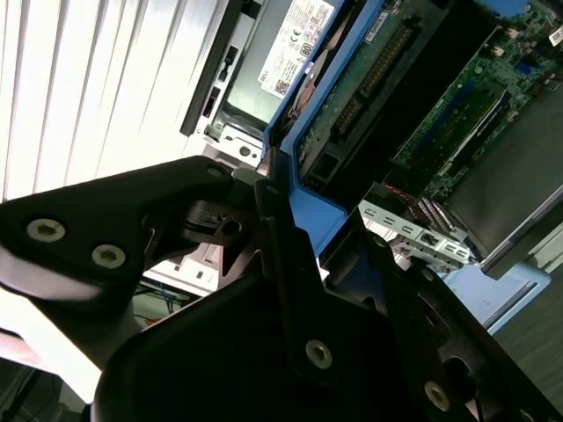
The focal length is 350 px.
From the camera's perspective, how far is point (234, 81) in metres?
0.282

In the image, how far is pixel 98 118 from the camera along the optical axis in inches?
18.08

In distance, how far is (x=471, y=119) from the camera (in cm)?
38.1

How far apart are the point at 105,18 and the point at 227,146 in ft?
0.822

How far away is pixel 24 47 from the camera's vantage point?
0.414 meters

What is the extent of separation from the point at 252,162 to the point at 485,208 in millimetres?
293

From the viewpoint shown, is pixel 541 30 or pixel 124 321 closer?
pixel 124 321

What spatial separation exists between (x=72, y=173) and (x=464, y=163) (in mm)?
553

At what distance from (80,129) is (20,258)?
480 mm

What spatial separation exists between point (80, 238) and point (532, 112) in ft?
1.642

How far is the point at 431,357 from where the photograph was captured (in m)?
0.078

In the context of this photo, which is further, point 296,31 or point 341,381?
point 296,31

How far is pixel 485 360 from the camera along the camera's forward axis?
93mm

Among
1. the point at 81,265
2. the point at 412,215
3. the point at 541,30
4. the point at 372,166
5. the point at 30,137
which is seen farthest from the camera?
the point at 30,137

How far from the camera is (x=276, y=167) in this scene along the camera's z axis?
5.51 inches

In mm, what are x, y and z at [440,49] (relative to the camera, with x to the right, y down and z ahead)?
(52, -52, 113)

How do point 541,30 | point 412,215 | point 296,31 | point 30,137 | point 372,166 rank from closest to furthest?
point 372,166
point 296,31
point 412,215
point 541,30
point 30,137

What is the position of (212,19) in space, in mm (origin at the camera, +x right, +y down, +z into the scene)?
(-78, -218, 398)

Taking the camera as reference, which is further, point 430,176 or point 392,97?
point 430,176

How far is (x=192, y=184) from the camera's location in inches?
3.85

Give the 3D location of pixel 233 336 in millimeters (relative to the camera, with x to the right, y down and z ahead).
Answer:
(-9, 25, 68)

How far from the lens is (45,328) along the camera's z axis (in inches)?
2.53

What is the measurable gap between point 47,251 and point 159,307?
5.498 ft
